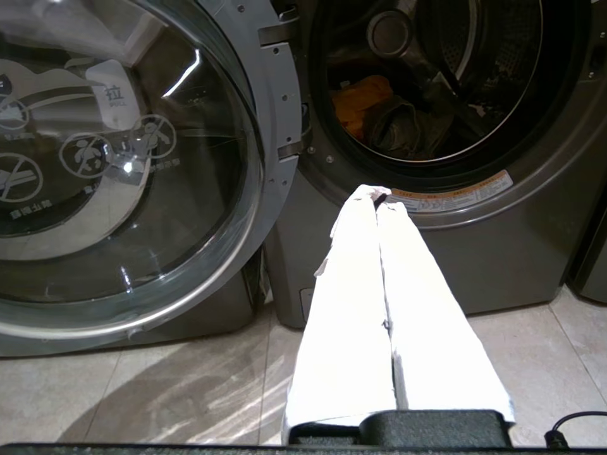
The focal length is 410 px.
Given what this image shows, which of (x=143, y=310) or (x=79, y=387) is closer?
(x=143, y=310)

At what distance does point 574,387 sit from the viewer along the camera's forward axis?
0.776 metres

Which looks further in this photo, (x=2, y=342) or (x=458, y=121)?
(x=458, y=121)

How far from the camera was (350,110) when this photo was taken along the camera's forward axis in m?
1.005

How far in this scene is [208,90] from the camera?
52.0cm

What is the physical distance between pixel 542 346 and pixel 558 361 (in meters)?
0.043

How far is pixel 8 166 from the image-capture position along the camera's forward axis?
46.1cm

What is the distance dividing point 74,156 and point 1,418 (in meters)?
0.691

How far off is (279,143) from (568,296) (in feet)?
2.673

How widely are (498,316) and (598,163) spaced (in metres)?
0.401

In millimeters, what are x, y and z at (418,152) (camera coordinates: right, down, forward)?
(267, -175, 961)

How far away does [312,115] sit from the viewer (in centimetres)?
66.4

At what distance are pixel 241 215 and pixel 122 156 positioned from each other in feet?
0.563

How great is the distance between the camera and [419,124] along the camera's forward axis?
96.6 centimetres

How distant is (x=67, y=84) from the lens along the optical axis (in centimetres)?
45.8

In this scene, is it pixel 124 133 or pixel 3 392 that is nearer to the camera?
pixel 124 133

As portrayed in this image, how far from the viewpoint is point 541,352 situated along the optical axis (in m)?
0.847

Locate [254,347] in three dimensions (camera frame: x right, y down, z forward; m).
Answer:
(-0.108, 0.267, 0.938)

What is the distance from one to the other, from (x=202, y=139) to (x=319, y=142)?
0.700ft

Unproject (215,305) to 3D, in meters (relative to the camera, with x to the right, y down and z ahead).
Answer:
(-0.185, 0.166, 0.906)

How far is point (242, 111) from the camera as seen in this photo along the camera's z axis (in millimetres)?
542
